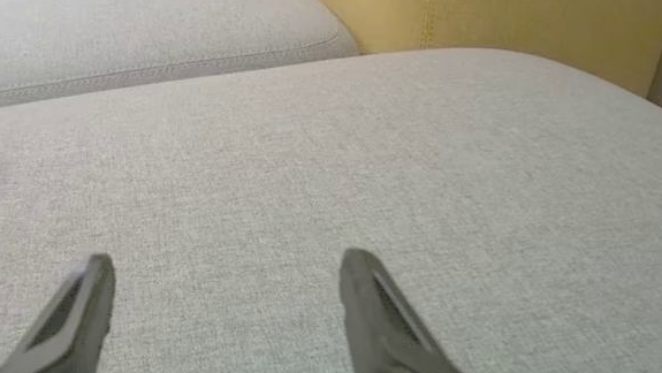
How far off is the point at [517, 291] from the point at [660, 206], in centimeters? Return JSON. -> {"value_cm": 10}
How far off is the point at [511, 240] from the point at [147, 10], in centimeters? Return JSON. -> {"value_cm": 53}
How far off is the point at [591, 6] from the point at [595, 98], in centimeters? Return JSON. -> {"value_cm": 27}
is the point at [147, 10] further away than 100 cm from cam
Return JSON. -> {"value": false}
The point at [591, 6] is less than 120 cm from camera, true? Return JSON. -> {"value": true}
